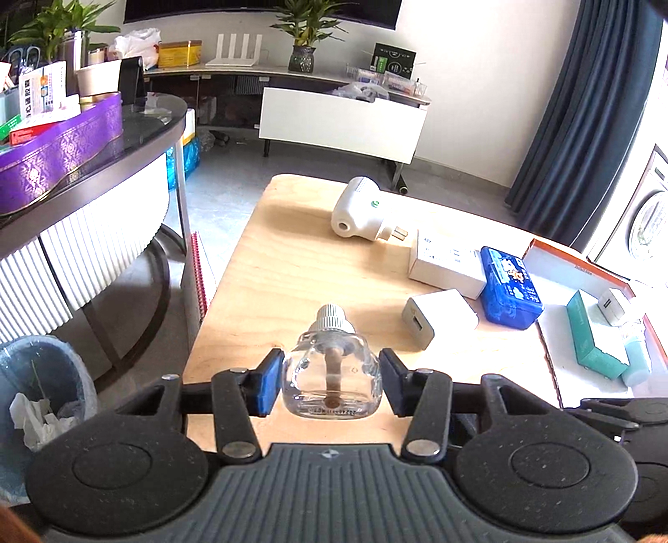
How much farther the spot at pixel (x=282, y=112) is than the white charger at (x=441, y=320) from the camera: 0.77 m.
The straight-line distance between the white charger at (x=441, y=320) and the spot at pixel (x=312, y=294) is 0.11 m.
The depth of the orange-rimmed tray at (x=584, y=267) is 0.33 m.
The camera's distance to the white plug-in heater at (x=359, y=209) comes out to 0.30 m.
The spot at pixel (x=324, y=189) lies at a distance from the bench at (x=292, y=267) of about 0.17 m.
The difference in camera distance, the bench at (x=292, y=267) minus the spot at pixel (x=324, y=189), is -0.12 m.
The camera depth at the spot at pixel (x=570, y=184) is 1.04 m.
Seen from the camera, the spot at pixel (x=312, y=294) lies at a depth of 0.26 m.
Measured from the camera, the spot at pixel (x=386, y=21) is 1.01 m away.
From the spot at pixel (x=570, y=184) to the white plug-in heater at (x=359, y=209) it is 1.34 m.
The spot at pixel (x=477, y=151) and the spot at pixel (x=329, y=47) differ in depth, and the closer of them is the spot at pixel (x=329, y=47).
